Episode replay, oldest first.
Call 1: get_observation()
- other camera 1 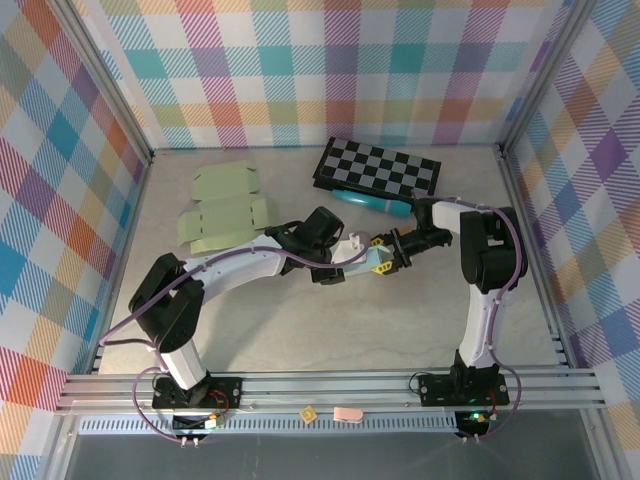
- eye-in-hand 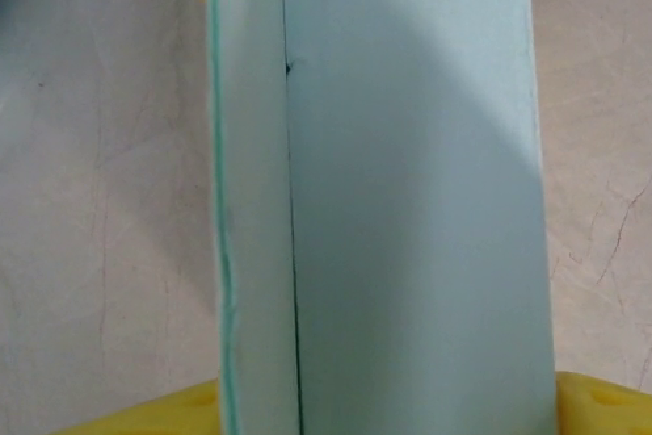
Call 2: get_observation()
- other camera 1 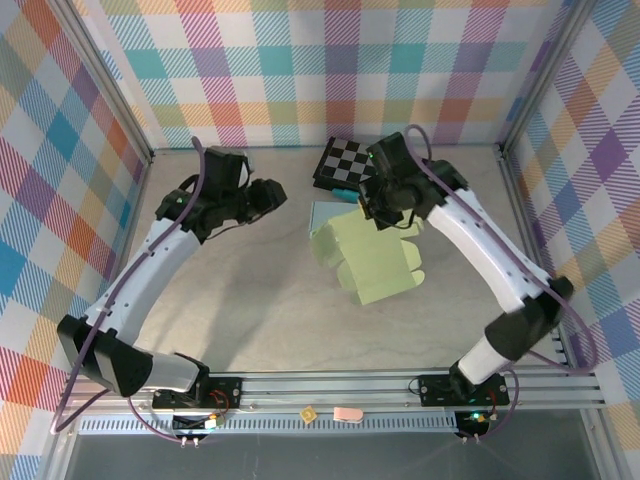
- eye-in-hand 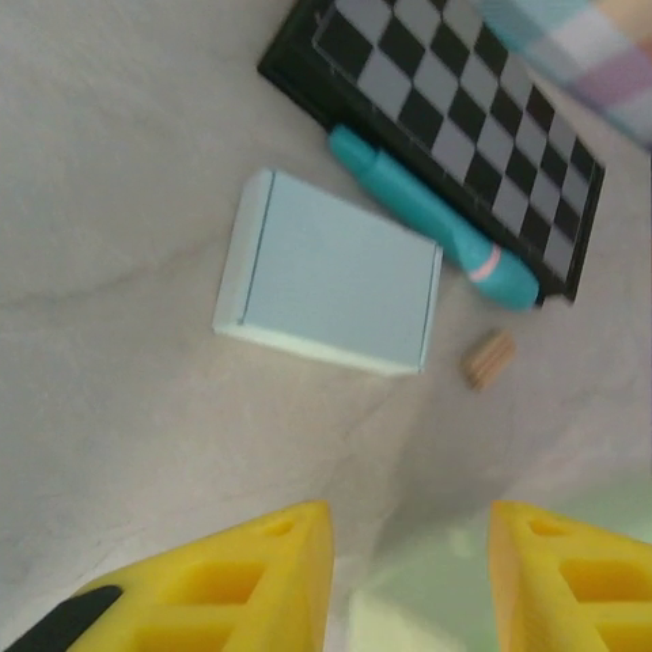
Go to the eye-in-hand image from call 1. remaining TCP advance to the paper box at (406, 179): 5 millimeters
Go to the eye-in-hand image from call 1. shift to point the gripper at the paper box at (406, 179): 0 millimeters right and 41 millimeters up
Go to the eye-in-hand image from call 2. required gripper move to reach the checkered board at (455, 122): 42 millimeters right, 31 millimeters up and 413 millimeters forward
